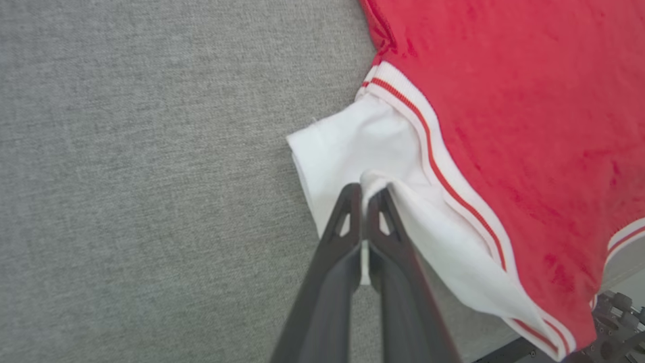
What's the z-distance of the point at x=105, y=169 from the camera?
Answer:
approximately 13.4 cm
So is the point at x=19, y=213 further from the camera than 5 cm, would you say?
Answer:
yep
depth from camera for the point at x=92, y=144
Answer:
approximately 13.3 cm
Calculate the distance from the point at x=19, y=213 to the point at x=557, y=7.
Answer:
approximately 29.3 cm
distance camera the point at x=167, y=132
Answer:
approximately 13.9 cm
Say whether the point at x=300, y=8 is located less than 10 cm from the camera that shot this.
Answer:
nope
